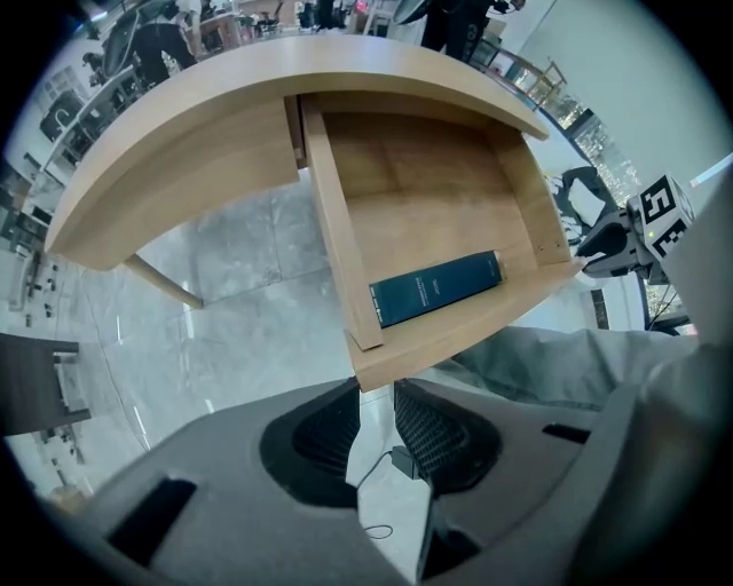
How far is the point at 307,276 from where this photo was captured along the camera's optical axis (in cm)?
47.4

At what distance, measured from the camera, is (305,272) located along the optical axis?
0.475 m

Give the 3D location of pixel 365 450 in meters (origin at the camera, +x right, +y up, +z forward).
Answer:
(-0.022, -0.467, 0.412)

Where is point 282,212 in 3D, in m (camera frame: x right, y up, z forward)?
(-0.300, 0.270, 0.505)

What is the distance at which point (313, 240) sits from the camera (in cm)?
50.1

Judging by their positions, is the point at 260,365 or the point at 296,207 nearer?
the point at 260,365

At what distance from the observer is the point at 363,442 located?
1.364 feet

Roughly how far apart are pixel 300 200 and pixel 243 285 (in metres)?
0.333

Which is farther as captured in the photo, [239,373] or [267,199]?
[267,199]

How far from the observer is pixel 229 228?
46.2 centimetres

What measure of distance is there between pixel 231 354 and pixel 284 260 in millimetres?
310

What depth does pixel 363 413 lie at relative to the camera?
42.8 cm

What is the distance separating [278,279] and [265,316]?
0.110m

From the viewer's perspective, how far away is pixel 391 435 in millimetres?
429

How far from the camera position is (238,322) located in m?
0.412

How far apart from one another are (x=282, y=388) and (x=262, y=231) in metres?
0.472

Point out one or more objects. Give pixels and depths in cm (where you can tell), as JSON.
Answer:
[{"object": "grey stone floor", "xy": [228, 309], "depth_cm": 41.4}, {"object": "drawer", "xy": [436, 195]}, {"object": "dark blue book", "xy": [436, 290]}, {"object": "wooden table", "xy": [172, 150]}]
